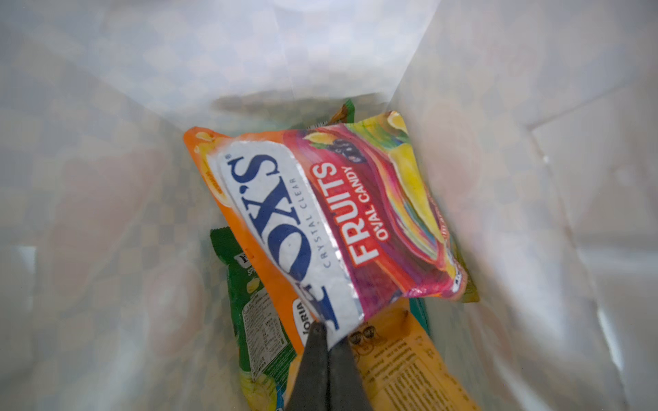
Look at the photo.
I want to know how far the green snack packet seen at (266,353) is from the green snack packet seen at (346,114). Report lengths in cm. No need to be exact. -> 18 centimetres
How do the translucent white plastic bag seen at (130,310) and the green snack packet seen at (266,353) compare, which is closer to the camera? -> The translucent white plastic bag
